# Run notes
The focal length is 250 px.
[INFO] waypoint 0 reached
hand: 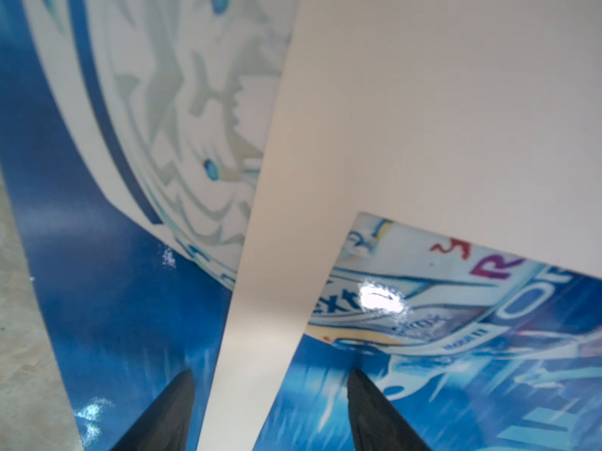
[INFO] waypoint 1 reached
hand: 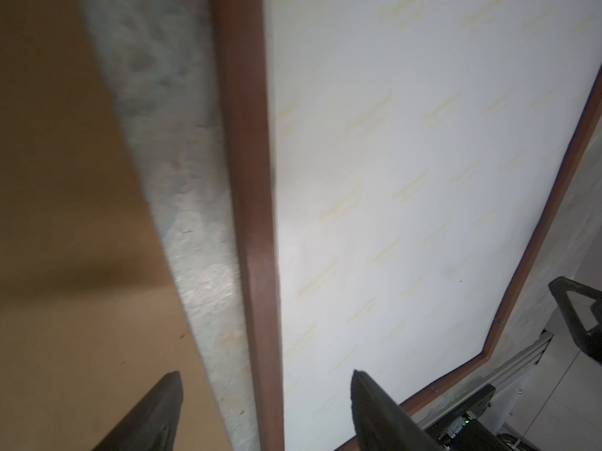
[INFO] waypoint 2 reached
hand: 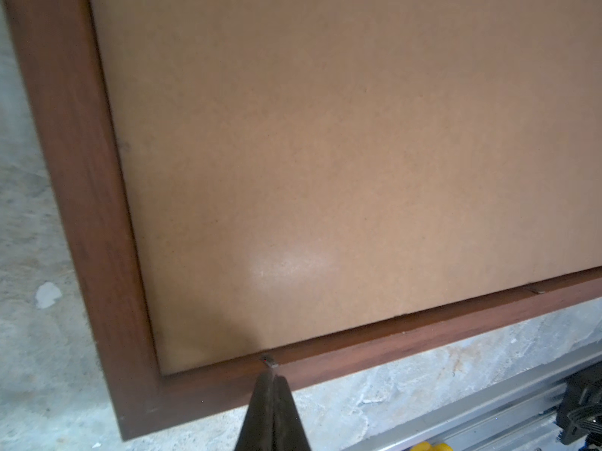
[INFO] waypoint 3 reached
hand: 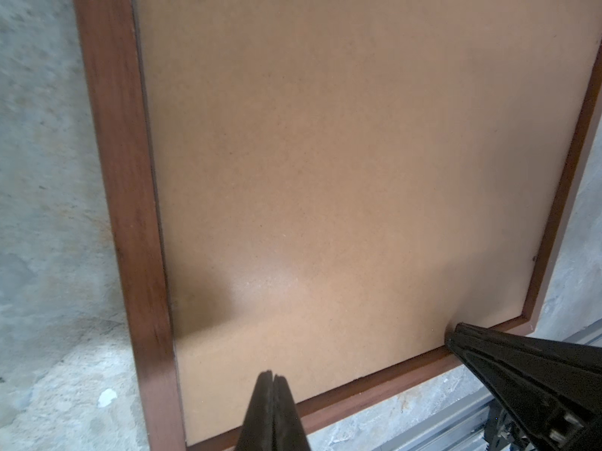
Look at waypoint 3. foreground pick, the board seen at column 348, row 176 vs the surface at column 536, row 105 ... the board seen at column 348, row 176
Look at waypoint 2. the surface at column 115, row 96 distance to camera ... 65 mm
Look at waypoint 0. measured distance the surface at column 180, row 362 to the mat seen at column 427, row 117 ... 103 mm
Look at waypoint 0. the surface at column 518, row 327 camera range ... 89 mm
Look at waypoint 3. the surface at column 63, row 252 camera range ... 83 mm
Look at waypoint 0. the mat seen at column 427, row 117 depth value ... 58 mm
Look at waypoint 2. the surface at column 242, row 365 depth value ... 96 mm
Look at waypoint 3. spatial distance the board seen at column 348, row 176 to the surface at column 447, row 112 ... 71 mm
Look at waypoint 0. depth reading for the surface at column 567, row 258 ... 77 mm
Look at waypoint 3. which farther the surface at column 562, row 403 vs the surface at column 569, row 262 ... the surface at column 569, row 262
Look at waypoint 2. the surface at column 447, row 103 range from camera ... 108 mm
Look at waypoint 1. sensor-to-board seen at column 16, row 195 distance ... 72 mm
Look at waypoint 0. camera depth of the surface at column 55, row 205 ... 57 mm
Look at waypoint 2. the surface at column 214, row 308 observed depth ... 89 mm
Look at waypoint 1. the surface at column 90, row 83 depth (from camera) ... 75 mm
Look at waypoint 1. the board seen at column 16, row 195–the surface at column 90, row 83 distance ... 43 mm
